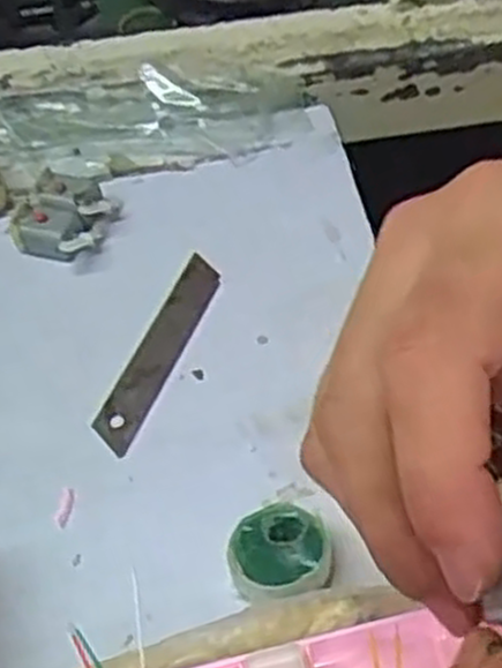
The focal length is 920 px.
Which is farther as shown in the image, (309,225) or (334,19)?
(334,19)

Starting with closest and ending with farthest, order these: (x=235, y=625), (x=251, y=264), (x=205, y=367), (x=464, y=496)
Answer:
1. (x=464, y=496)
2. (x=235, y=625)
3. (x=205, y=367)
4. (x=251, y=264)

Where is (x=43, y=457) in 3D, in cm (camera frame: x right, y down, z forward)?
(-7.7, 4.6, 34.6)

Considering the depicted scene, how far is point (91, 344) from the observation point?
0.382 metres

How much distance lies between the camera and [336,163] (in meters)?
0.439

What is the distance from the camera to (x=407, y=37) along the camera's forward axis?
0.473 m

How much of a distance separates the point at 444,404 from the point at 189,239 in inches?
10.53

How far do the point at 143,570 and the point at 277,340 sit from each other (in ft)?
0.362

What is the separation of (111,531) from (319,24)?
0.945ft

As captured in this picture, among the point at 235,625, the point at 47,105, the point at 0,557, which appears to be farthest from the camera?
the point at 47,105

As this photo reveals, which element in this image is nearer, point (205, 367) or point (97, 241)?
point (205, 367)

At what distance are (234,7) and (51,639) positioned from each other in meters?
0.329

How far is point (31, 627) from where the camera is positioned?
301mm

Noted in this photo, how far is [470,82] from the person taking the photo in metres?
0.481

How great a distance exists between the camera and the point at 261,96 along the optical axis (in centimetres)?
45.5

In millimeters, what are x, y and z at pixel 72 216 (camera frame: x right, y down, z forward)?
(-74, -47, 409)

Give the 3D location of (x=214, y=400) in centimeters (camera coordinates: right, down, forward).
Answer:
(-1.4, 2.6, 35.5)

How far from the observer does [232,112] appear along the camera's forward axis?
1.477ft

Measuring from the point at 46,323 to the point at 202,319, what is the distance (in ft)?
0.213

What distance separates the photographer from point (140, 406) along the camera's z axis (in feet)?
1.165

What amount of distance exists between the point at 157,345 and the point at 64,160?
0.399 feet

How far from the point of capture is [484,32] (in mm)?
471

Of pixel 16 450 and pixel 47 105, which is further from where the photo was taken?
pixel 47 105
